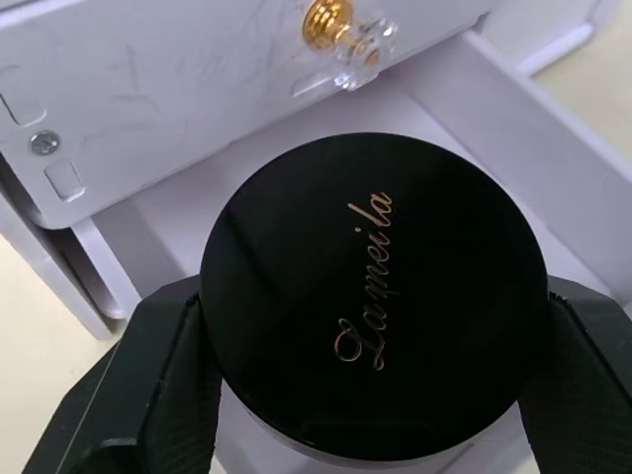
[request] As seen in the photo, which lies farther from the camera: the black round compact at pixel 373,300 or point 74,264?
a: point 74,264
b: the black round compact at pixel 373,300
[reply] a
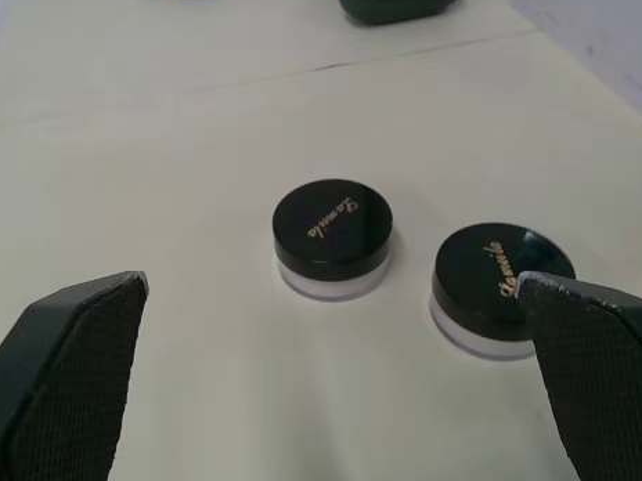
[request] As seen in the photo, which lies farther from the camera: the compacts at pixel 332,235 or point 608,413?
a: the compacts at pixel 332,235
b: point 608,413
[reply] a
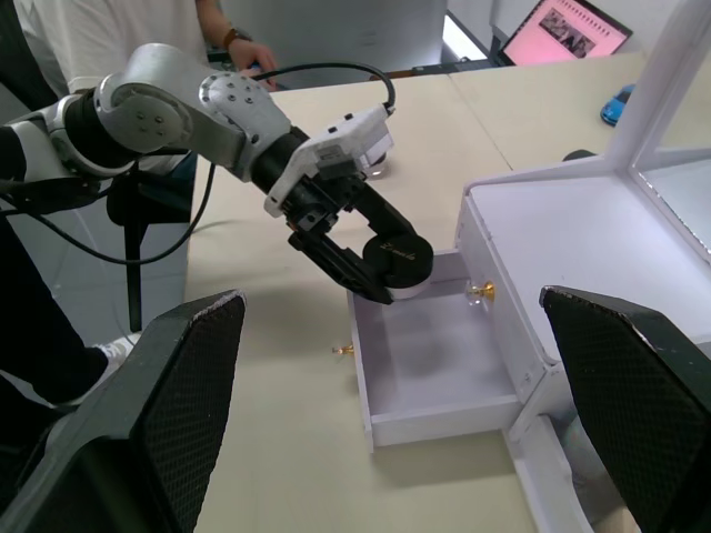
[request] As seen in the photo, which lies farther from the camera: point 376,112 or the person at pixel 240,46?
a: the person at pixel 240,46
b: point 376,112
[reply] a
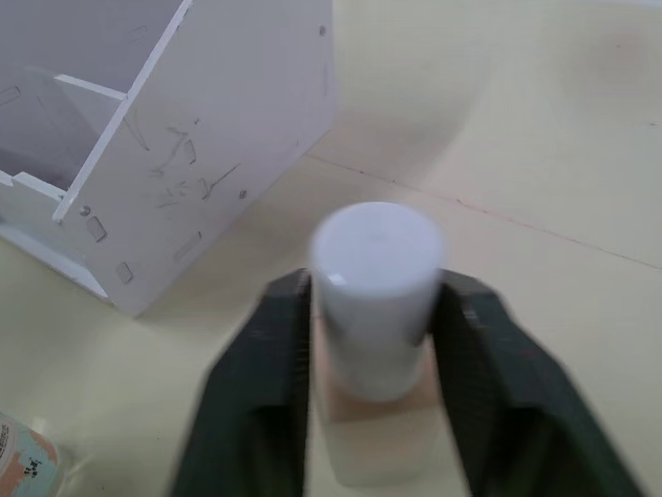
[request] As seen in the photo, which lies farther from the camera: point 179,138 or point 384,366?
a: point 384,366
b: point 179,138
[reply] b
